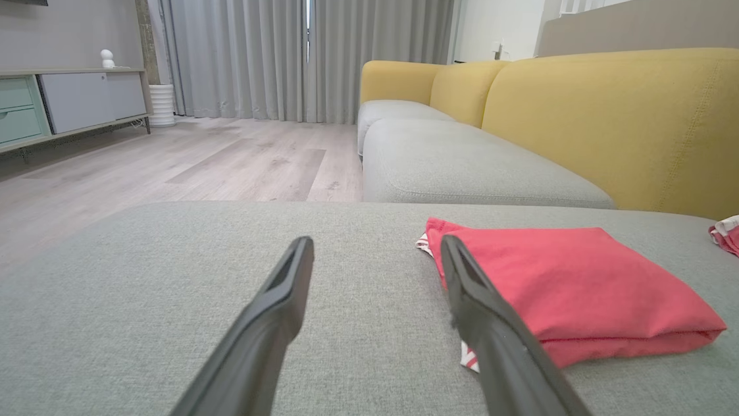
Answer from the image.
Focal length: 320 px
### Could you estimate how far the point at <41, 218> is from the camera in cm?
around 119.7 cm

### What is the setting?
It is a living room, seen from on top of a grey sofa seat.

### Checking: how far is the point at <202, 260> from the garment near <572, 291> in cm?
around 32.7 cm

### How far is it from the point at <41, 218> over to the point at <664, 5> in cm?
around 232.8 cm

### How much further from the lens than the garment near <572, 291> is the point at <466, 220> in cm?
around 19.7 cm

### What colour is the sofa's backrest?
Mustard yellow

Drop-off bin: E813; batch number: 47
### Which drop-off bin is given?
The drop-off bin is E813.

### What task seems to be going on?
A gripper seems to be folding or picking up a piece of cloth.

